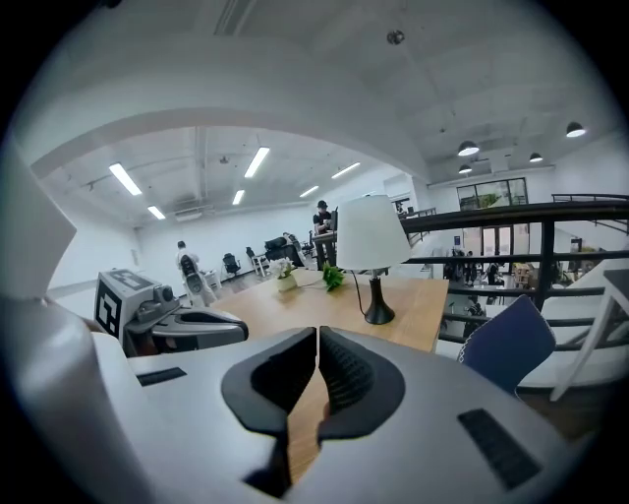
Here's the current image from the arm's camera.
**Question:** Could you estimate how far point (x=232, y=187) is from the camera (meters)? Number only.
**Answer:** 5.251

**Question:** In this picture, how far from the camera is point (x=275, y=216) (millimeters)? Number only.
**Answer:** 6931

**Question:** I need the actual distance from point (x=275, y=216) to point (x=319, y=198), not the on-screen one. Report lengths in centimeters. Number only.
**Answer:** 228.0

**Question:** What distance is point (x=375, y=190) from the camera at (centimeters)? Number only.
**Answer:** 555.1

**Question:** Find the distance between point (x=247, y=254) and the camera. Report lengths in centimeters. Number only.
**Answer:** 640.7

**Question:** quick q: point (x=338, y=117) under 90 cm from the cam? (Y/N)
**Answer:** N.

